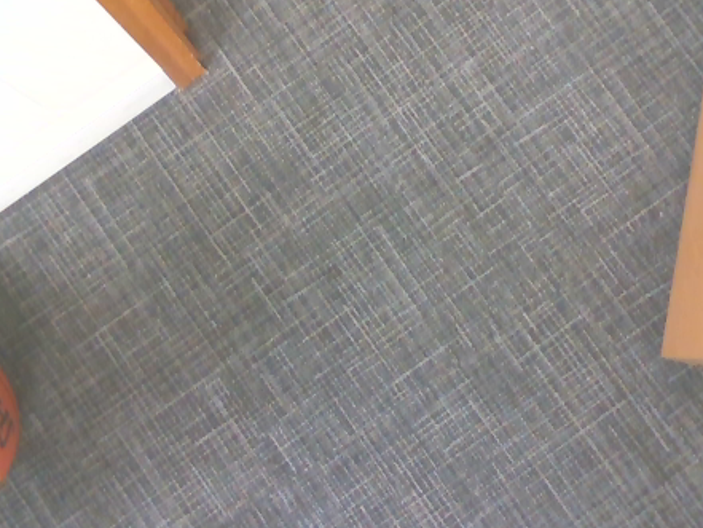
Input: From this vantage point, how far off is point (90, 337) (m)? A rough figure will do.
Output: 1.08 m
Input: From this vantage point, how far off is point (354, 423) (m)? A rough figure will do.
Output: 1.06 m
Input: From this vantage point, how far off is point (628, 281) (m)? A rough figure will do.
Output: 1.05 m
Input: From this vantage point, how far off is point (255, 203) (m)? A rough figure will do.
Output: 1.08 m
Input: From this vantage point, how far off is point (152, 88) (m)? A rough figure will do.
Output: 1.07 m
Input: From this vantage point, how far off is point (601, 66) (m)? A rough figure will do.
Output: 1.07 m
